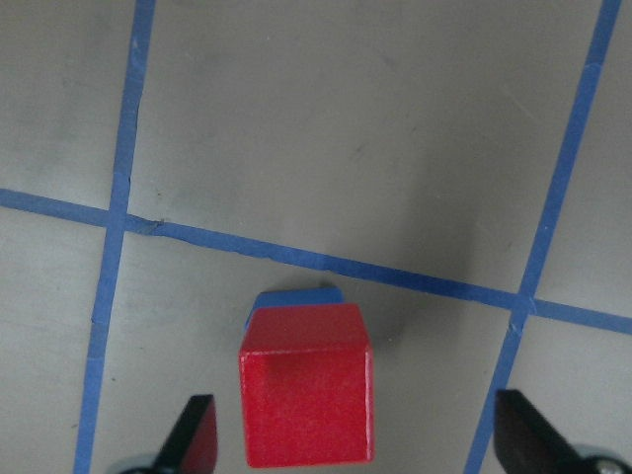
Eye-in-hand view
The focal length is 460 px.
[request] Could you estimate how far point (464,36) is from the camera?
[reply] ~24.0 centimetres
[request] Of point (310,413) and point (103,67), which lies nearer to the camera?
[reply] point (310,413)
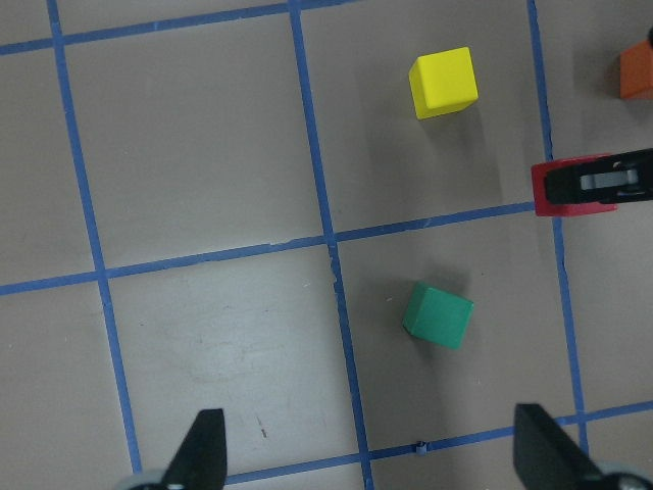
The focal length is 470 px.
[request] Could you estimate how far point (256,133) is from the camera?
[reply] ~48.3 centimetres
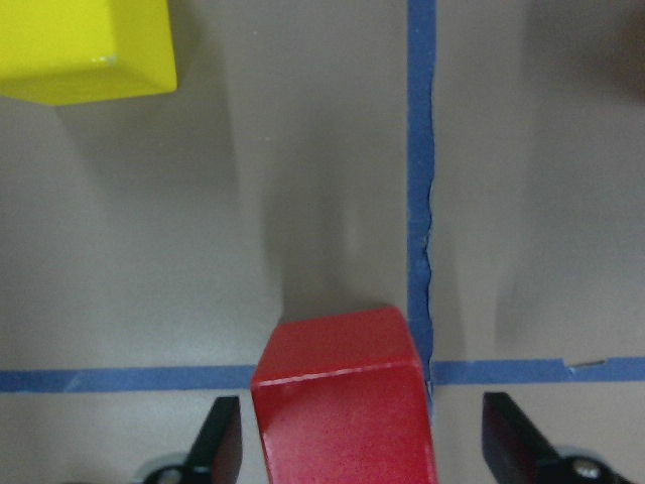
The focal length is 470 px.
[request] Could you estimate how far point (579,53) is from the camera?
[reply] ~16.0 centimetres
